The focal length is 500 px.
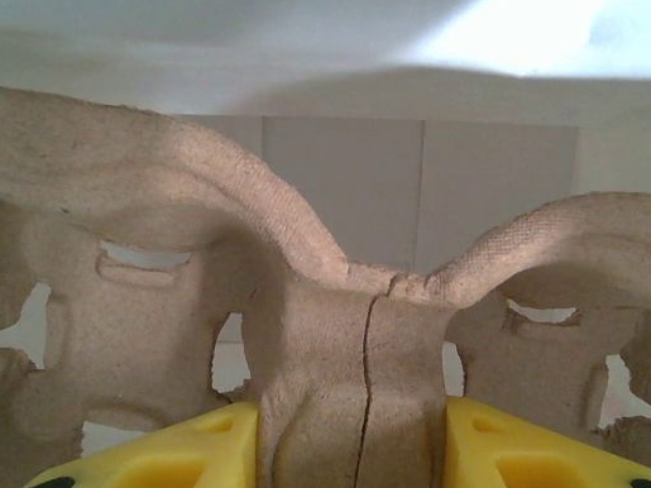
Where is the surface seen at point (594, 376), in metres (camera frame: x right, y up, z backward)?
(0.060, -0.029, -0.108)

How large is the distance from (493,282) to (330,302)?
26 mm

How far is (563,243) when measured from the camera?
0.252 ft

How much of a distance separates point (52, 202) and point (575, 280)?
0.090m

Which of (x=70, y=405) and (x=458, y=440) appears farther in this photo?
(x=70, y=405)

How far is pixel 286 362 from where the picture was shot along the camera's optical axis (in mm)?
81

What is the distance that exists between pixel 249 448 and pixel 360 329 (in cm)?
2.5

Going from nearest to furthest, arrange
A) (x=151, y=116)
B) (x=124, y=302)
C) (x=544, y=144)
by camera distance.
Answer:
(x=151, y=116), (x=124, y=302), (x=544, y=144)

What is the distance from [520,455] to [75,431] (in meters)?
0.094

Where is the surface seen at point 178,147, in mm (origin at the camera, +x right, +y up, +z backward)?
(-21, 14, -72)

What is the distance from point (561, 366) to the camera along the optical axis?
0.106 meters

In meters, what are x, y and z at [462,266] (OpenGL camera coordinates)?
(0.021, -0.003, -0.077)

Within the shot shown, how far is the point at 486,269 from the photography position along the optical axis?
0.076m

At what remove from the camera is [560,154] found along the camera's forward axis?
21.7cm

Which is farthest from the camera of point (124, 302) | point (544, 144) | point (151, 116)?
point (544, 144)

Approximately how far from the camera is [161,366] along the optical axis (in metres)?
0.104

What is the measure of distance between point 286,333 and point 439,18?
0.478 ft

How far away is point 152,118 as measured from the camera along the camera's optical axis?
0.072 metres

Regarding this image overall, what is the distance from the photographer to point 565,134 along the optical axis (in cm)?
21.6

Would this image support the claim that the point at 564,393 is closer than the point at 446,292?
No

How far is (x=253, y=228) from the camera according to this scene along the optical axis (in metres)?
0.080
